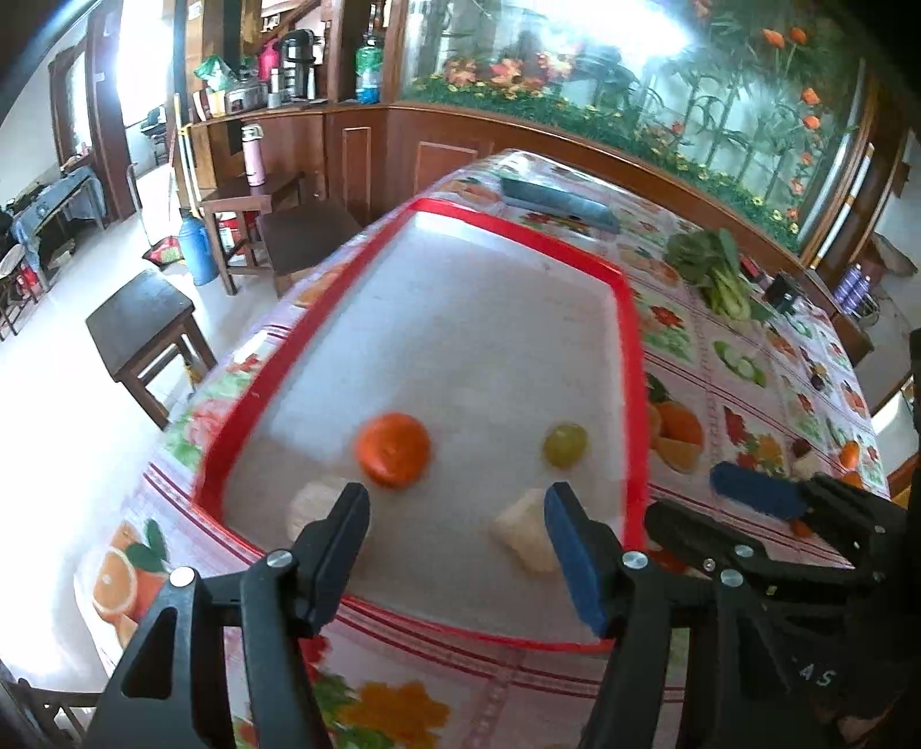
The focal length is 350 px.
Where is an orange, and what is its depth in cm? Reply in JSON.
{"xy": [391, 446], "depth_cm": 14.9}
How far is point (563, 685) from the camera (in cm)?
12.0
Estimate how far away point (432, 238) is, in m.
0.294
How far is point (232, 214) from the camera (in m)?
1.202
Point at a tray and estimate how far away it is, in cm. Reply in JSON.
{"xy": [465, 321], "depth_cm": 23.9}
